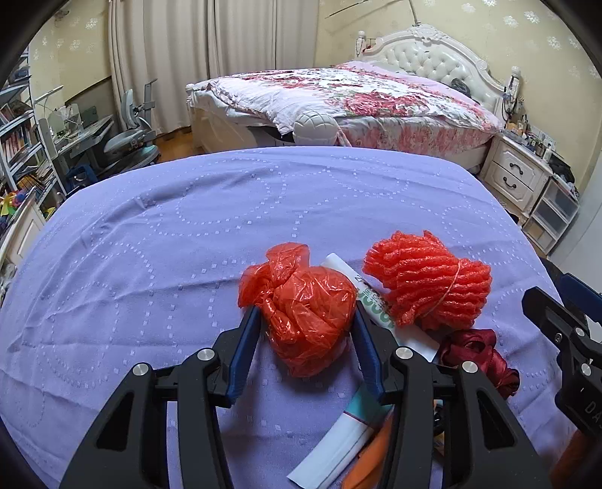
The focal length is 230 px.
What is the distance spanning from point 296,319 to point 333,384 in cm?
4.8

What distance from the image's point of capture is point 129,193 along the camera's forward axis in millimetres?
232

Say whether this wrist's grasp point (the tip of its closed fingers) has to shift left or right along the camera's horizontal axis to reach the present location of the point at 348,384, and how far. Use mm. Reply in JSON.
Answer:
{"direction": "right", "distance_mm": 24}

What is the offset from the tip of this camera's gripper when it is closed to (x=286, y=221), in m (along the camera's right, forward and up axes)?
(-0.015, 0.065, 0.061)

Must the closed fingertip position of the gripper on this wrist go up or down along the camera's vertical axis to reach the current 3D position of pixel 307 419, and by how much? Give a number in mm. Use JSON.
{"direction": "down", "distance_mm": 52}

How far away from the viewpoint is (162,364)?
11.1cm

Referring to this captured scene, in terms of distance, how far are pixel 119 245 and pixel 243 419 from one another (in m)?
0.195

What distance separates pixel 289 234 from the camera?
186 millimetres

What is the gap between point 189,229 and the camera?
0.619 ft

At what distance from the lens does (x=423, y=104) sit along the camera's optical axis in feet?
2.257

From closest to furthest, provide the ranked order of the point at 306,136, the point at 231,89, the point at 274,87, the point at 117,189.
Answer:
the point at 117,189, the point at 306,136, the point at 274,87, the point at 231,89

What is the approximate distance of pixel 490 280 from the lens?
102 millimetres

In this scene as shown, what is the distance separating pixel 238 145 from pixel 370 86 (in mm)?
625

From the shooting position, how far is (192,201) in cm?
21.7

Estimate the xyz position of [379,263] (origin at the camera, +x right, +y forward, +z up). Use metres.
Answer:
(0.042, 0.126, -0.006)

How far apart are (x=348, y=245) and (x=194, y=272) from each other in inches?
4.73

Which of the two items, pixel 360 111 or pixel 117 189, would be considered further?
pixel 360 111

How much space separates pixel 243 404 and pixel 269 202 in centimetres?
17.2

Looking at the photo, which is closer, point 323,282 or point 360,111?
point 323,282

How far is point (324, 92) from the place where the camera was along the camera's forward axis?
54.4cm

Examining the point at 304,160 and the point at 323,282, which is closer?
the point at 323,282

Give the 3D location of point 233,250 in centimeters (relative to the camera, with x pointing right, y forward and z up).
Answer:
(-5.5, 17.3, 0.2)

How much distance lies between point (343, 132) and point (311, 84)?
446mm

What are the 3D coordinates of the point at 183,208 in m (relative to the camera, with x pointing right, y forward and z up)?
(-0.123, 0.210, 0.045)

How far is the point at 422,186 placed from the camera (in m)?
0.243

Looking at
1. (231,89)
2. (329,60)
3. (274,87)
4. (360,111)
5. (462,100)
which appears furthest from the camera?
(329,60)

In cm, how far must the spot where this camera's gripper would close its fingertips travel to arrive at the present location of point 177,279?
9.9
